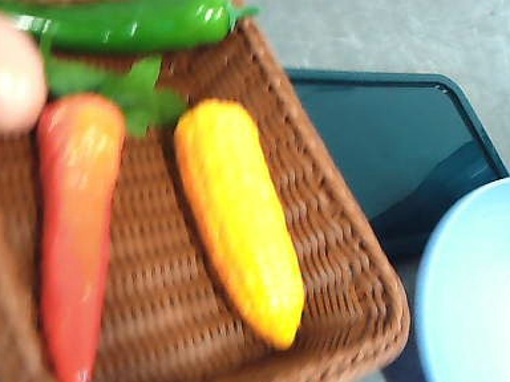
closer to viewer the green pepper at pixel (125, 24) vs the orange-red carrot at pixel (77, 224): The orange-red carrot.
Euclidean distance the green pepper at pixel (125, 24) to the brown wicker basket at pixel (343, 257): 18.1 cm.
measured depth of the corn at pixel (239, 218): 31.3 cm.
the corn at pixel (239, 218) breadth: 4.7 cm.
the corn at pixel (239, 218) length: 14.3 cm.
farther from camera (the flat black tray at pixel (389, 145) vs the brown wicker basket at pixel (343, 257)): The flat black tray.
